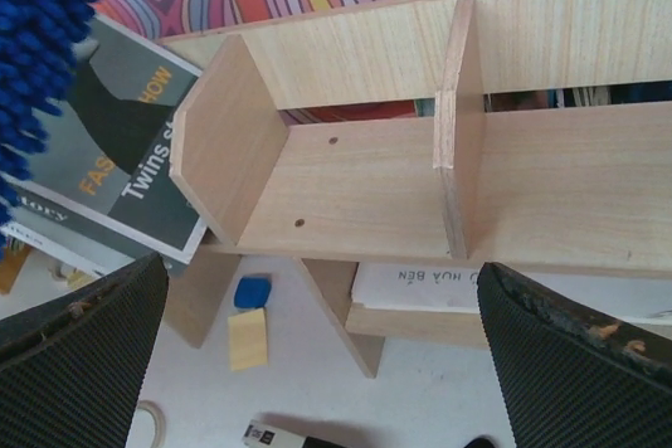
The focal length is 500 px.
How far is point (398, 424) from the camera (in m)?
0.52
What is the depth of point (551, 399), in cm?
10.3
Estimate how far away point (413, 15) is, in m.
0.35
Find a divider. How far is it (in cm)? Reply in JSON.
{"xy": [458, 100], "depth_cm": 27.8}
